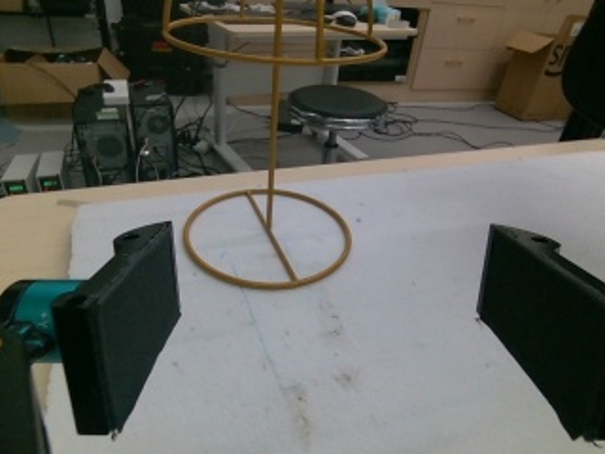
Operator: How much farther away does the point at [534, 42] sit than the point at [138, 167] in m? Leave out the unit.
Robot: 1.24
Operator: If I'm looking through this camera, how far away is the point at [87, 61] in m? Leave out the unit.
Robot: 2.27
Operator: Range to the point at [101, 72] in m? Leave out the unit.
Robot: 2.22
